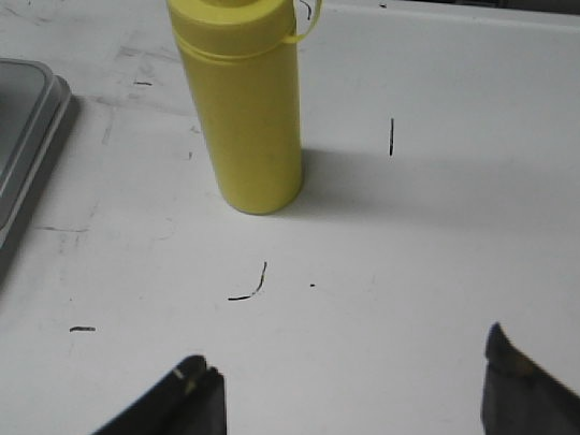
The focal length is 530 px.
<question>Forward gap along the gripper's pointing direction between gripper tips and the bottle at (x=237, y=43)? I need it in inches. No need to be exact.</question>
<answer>7 inches</answer>
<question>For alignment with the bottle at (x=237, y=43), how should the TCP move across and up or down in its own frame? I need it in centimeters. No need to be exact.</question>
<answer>5 centimeters to the left, 7 centimeters up</answer>
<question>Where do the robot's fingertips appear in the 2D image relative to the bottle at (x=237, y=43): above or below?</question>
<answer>below</answer>
